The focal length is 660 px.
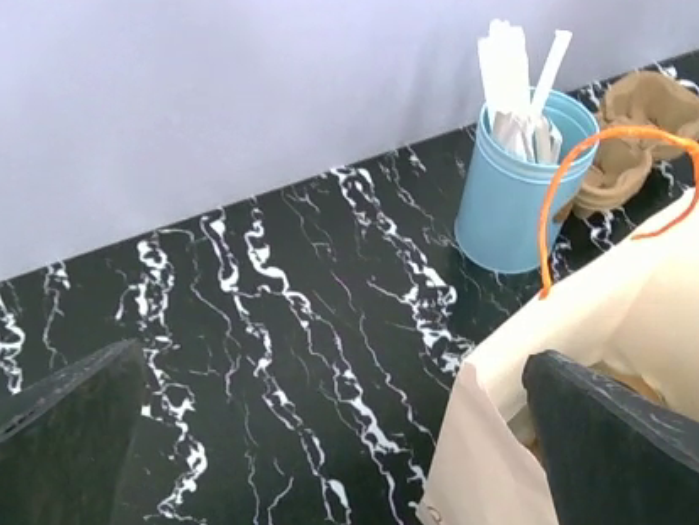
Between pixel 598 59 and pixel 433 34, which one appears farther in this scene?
pixel 598 59

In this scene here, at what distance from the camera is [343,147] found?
0.75 meters

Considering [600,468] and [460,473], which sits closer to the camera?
[600,468]

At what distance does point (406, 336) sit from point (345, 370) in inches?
2.73

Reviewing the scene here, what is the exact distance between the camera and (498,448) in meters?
0.34

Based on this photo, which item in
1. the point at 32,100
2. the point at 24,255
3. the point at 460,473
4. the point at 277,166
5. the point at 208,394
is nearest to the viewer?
the point at 460,473

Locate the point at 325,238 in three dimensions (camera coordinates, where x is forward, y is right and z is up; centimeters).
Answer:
(70.8, -2.6, 2.5)

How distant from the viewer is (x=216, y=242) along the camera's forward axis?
704 millimetres

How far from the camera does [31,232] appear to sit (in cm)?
63.8

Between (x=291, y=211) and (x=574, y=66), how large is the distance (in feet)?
1.32

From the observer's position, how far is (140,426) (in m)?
0.58

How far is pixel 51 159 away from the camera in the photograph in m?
0.58

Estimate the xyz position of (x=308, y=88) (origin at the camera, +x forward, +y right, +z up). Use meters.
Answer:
(0.656, -0.041, 0.172)

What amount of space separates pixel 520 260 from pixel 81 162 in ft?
1.43

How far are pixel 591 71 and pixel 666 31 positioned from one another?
0.368 feet

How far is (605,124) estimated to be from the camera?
72.8 cm

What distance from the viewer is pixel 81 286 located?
667mm

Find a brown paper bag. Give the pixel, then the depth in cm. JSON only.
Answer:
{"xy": [649, 358], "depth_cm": 53.5}

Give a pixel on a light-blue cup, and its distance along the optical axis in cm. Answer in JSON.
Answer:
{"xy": [522, 181], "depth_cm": 57.8}
